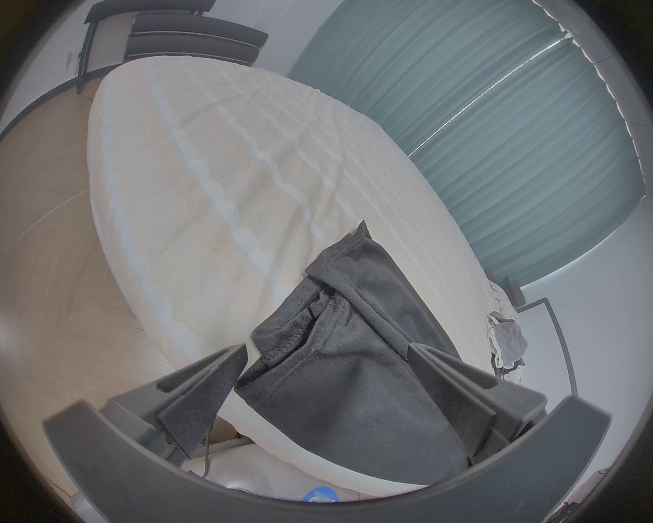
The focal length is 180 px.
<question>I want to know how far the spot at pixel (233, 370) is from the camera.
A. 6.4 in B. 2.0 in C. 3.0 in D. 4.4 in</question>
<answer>C</answer>
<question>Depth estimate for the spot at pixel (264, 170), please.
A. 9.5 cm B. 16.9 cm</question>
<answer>B</answer>
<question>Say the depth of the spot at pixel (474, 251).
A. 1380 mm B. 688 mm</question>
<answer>A</answer>
